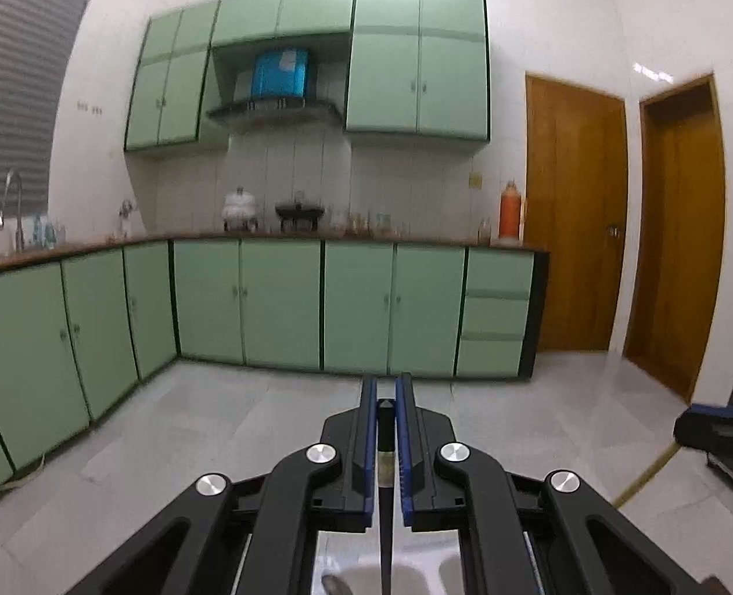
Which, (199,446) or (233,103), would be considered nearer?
(199,446)

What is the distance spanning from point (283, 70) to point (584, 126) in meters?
2.12

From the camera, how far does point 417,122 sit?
171.9cm

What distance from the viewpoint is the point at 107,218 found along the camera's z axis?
5.988 feet

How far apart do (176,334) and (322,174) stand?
1393mm

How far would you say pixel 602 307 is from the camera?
2.31 meters

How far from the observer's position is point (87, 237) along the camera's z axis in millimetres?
1657

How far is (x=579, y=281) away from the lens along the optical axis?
228.4 centimetres

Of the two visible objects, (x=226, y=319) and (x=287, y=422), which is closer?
(x=287, y=422)

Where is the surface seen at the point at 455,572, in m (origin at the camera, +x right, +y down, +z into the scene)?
(0.067, 0.218, 0.213)

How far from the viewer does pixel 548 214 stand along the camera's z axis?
219.9 cm

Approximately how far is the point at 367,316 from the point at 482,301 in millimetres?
611

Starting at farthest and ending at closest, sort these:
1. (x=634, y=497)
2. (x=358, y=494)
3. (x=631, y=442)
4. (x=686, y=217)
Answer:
1. (x=686, y=217)
2. (x=631, y=442)
3. (x=634, y=497)
4. (x=358, y=494)

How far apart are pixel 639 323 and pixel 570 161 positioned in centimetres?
133.7

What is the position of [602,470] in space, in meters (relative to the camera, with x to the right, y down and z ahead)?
(0.940, 0.708, 1.077)

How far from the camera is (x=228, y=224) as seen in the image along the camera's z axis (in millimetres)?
2039

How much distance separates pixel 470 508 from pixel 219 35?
2.51 meters

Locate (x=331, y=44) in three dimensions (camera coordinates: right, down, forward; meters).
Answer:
(-0.238, -1.552, 1.780)

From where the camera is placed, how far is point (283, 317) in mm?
1911

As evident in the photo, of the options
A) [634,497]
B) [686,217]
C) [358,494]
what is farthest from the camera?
[686,217]

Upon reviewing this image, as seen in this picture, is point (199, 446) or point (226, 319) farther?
point (226, 319)

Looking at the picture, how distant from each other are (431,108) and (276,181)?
1.14 metres

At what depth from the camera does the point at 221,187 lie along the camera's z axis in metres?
2.30
